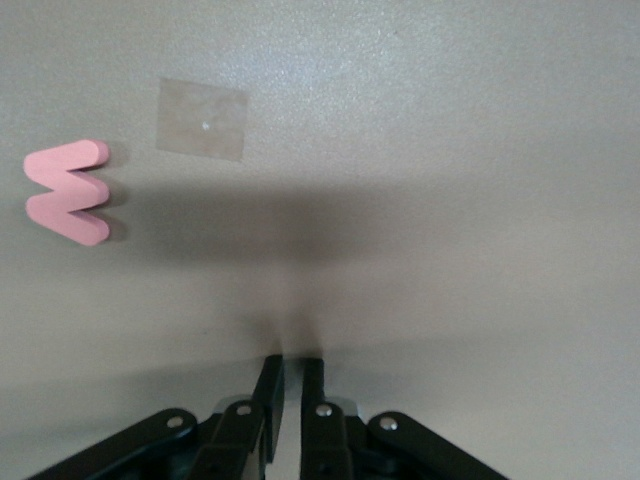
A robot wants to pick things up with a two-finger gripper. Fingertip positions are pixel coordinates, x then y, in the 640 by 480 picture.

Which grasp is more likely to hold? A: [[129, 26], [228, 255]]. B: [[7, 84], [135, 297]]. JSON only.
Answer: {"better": "B", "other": "misses"}

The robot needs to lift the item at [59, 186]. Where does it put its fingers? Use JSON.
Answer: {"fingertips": [[1, 181], [139, 196]]}

